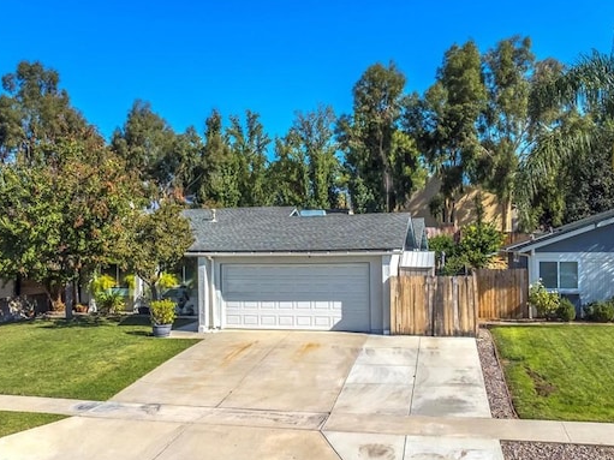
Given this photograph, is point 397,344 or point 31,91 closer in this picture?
point 397,344

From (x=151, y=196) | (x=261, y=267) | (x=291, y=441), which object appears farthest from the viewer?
(x=151, y=196)

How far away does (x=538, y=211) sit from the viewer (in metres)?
39.4

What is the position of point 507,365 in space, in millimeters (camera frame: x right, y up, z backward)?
(4504, -3052, -13163)

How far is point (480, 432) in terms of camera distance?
29.7 ft

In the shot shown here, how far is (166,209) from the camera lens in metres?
19.4

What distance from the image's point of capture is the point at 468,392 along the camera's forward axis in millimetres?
11290

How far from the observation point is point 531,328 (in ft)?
57.1

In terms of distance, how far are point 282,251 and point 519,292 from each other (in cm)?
831

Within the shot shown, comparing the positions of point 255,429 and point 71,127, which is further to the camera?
point 71,127

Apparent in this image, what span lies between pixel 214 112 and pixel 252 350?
34573 millimetres

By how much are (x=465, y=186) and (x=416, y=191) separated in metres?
3.64

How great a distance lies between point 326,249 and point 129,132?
113 feet

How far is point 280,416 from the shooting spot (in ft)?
33.4

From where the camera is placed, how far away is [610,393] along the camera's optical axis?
430 inches

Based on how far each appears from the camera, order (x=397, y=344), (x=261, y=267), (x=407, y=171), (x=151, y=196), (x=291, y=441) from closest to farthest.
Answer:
(x=291, y=441), (x=397, y=344), (x=261, y=267), (x=151, y=196), (x=407, y=171)

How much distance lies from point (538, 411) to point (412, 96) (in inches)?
1354

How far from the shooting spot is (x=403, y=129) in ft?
138

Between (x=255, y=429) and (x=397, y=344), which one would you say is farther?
(x=397, y=344)

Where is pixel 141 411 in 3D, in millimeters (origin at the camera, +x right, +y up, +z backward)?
(-3065, -3354, -10616)

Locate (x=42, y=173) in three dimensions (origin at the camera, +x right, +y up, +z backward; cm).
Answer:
(-947, 202, -2060)

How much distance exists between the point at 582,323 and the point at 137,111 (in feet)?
127

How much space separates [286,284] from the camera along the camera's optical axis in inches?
724
